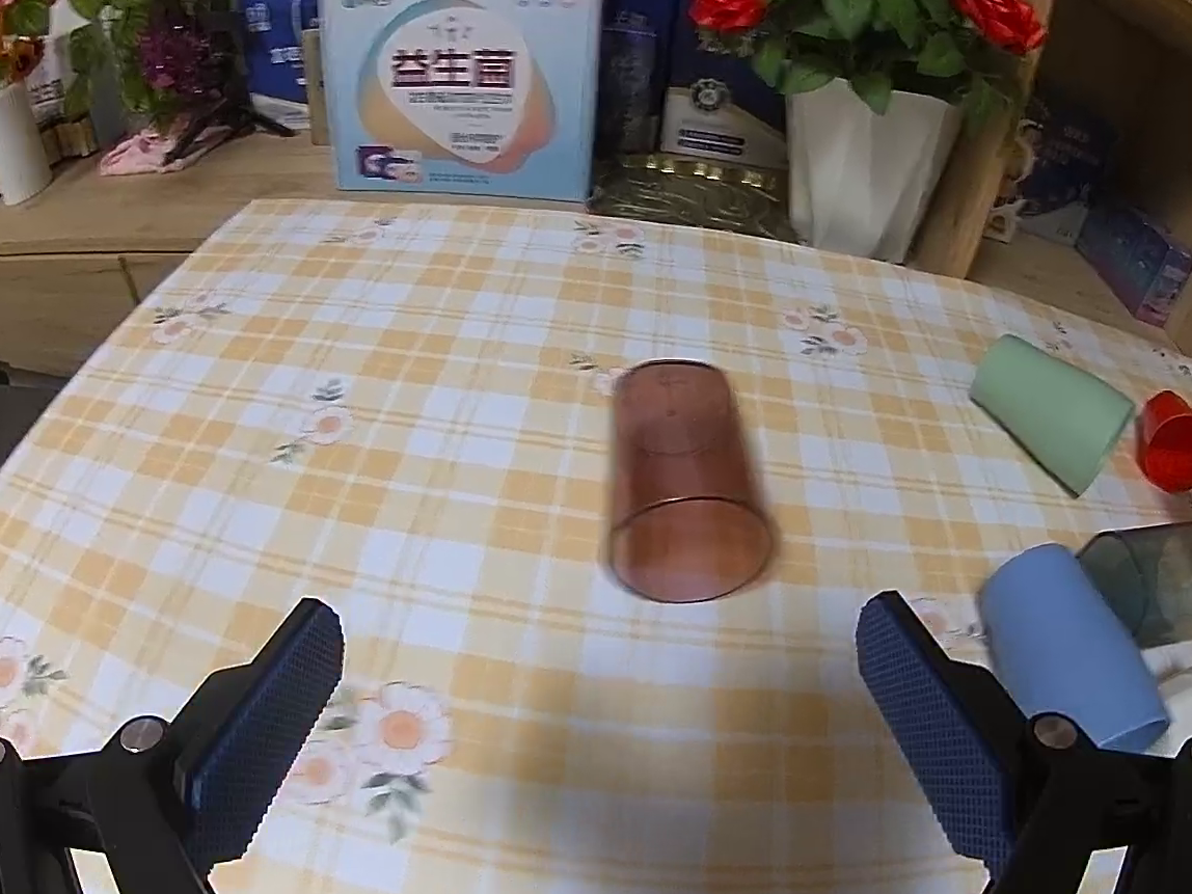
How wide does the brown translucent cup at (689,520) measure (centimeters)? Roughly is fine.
approximately 6 centimeters

